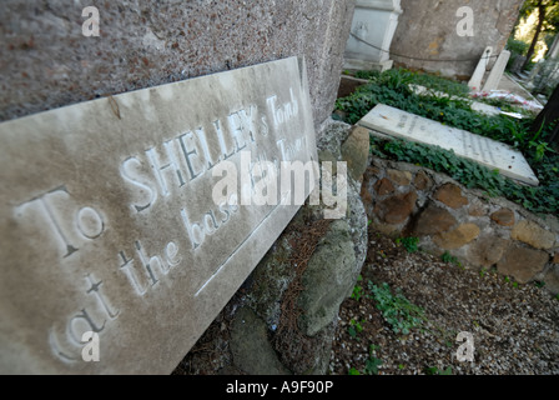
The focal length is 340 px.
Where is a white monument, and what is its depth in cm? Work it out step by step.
Location: (481, 70)
Opposite edges: (473, 90), (489, 48)
Size in pixels = sqrt((489 - 473)**2 + (90 - 48)**2) = 45 px
True size ~ 60.6 cm
Distance = focal length * true size / size in pixels = 340 * 60.6 / 45 = 457.9 cm
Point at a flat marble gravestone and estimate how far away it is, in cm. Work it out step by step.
Location: (451, 141)
Opposite edges: (369, 113), (537, 178)
Size in pixels = sqrt((537 - 369)**2 + (178 - 113)**2) = 180 px
True size ~ 129.4 cm
Distance = focal length * true size / size in pixels = 340 * 129.4 / 180 = 244.4 cm
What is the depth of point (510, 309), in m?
2.142
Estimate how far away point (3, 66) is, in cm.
73.0
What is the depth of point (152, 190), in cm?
87.3
